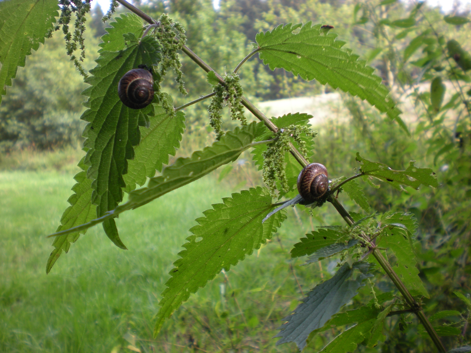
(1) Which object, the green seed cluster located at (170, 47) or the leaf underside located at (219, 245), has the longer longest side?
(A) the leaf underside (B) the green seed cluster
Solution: (A) the leaf underside
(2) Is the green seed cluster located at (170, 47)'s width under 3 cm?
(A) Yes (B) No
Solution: (A) Yes
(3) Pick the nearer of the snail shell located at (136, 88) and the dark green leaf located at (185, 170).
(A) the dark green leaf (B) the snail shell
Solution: (A) the dark green leaf
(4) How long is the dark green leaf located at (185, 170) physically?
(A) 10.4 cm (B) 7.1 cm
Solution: (A) 10.4 cm
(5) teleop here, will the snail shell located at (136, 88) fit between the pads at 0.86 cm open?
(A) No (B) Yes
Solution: (A) No
